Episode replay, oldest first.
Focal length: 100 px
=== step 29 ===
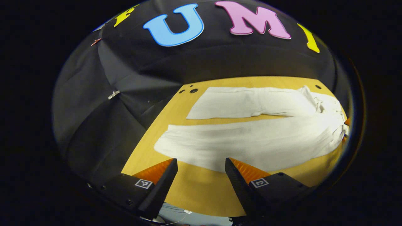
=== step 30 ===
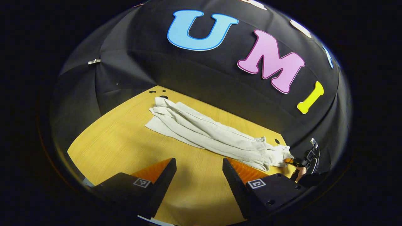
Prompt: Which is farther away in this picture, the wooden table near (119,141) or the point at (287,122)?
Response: point at (287,122)

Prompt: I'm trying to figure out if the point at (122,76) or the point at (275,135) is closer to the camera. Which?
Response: point at (122,76)

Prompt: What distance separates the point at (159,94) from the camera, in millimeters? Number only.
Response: 587

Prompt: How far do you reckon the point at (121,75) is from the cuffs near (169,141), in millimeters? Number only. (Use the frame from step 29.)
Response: 631

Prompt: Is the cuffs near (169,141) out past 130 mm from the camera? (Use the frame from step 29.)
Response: Yes.

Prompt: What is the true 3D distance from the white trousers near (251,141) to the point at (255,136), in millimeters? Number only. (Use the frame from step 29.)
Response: 21

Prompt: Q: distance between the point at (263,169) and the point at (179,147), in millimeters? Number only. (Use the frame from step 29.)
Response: 236

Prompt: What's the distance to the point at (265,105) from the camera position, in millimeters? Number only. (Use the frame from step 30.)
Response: 540

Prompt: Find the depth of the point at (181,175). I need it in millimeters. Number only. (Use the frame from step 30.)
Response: 240

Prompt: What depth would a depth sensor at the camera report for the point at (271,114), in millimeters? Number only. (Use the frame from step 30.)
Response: 567

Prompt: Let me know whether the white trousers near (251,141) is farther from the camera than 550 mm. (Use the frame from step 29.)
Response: No.

